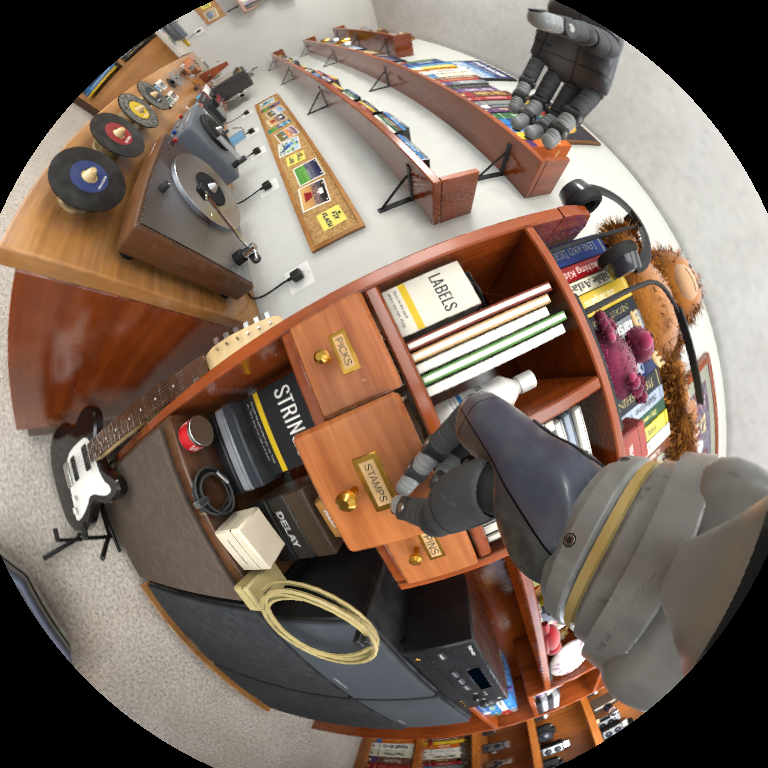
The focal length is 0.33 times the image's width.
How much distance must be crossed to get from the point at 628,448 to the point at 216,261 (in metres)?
0.795

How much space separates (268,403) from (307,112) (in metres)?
1.364

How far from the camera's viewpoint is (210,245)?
370 millimetres

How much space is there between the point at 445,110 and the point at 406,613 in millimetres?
1482

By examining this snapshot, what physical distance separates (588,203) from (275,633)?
1035mm

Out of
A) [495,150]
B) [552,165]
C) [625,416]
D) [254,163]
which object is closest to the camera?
[625,416]

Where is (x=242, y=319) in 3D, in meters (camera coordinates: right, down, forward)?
(-0.353, -0.161, 0.551)

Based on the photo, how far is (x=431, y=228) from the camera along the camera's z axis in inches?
22.76

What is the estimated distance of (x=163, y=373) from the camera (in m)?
0.532

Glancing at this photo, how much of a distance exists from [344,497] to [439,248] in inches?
11.53

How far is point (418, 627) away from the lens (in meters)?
0.314

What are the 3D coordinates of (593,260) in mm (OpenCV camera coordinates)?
(408, -241, 331)

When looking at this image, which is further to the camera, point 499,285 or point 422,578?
point 499,285

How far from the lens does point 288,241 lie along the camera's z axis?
64.4 centimetres

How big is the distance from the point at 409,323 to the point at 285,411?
10.78 inches

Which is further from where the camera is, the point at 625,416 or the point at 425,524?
the point at 625,416

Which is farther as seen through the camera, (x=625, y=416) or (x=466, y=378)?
(x=625, y=416)

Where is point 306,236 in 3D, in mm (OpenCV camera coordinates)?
(-222, -423, 618)

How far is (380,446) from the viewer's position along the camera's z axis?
0.192 metres

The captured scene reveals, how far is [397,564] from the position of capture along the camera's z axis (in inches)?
10.68

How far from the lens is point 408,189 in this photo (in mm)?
566

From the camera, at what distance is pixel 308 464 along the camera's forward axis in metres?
0.202

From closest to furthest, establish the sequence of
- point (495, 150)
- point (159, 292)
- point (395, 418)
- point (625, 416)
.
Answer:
point (395, 418) → point (159, 292) → point (625, 416) → point (495, 150)
